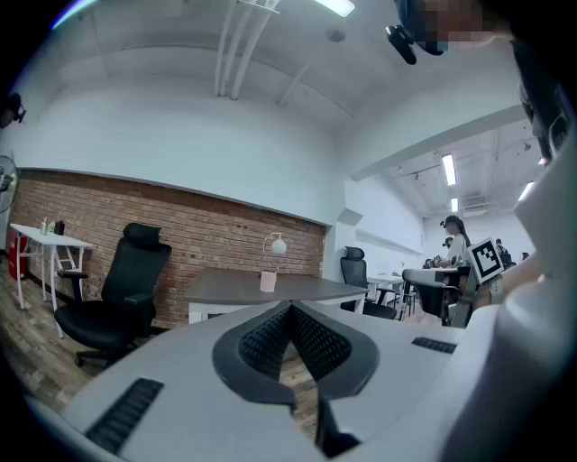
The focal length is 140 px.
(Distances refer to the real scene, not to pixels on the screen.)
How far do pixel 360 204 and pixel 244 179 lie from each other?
156.0 centimetres

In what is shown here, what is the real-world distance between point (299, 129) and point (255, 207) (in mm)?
1409

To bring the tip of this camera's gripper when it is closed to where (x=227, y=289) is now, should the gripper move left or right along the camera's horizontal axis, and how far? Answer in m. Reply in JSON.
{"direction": "left", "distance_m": 0.328}

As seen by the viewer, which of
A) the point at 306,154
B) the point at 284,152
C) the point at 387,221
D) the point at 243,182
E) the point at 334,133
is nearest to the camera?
the point at 243,182

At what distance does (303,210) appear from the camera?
157.9 centimetres

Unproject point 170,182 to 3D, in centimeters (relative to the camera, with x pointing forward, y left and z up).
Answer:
(94.3, 104.4, 42.7)

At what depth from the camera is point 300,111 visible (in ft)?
5.858

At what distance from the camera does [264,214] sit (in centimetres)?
148.8

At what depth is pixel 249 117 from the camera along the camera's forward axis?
1381mm

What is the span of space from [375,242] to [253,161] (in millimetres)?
2632

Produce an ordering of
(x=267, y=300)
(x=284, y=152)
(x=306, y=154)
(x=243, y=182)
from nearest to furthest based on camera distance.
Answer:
(x=267, y=300)
(x=243, y=182)
(x=284, y=152)
(x=306, y=154)

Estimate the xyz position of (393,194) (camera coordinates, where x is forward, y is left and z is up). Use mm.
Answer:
(3173, -2911, 1016)

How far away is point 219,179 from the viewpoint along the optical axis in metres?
1.164

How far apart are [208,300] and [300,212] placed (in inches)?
50.37

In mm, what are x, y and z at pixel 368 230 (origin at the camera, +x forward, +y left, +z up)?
(2216, -1411, 6)

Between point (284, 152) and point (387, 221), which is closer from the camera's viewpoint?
point (284, 152)

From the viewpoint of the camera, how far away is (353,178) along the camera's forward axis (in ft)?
5.944

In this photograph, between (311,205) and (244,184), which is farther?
(311,205)

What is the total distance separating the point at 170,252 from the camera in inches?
35.18

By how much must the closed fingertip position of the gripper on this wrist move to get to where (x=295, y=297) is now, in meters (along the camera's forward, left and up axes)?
(0.564, -0.026, -0.297)

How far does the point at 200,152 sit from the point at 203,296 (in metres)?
1.315

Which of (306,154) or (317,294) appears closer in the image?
(317,294)

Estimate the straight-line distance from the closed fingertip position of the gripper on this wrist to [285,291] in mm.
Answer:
746

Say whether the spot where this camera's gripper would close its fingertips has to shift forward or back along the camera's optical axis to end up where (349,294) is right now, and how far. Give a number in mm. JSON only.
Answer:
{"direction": "forward", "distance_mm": 744}

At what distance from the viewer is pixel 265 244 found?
1.450m

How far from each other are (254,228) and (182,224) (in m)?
0.711

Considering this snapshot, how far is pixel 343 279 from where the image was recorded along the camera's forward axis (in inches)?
65.37
